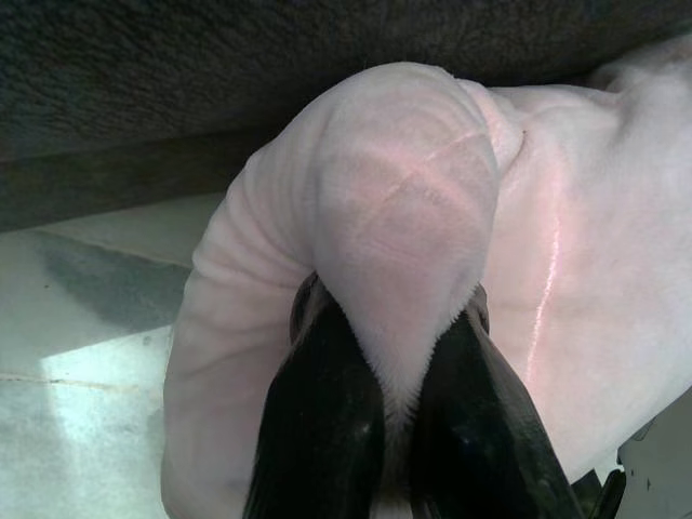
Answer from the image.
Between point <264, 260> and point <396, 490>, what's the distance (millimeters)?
They're about 72 mm apart.
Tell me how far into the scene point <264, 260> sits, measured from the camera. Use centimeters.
Maybe 11.9 cm.
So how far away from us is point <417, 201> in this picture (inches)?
It's about 2.5 in away.
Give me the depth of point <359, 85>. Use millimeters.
Approximately 90 mm.
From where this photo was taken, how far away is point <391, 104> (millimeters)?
Close to 79 mm.
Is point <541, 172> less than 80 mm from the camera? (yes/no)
no
